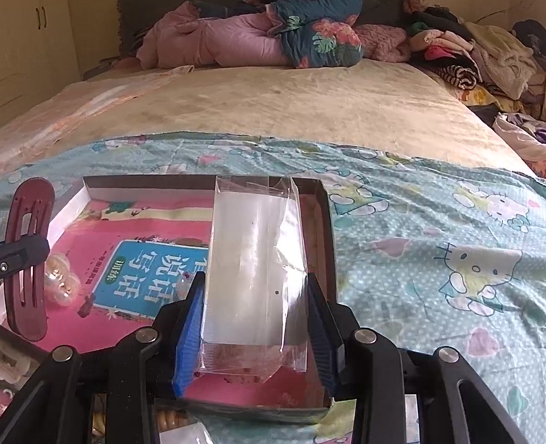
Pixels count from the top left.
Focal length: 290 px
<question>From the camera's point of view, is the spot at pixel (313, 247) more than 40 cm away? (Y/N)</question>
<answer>N</answer>
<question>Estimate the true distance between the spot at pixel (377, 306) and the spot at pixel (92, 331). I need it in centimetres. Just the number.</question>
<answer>22.9</answer>
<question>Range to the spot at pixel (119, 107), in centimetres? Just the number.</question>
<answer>67.8</answer>
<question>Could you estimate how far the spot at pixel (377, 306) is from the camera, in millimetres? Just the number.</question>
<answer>210</answer>
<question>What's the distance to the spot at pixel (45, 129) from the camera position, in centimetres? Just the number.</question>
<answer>58.4</answer>
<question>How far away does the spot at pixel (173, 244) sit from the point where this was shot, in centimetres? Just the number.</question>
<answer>26.7</answer>
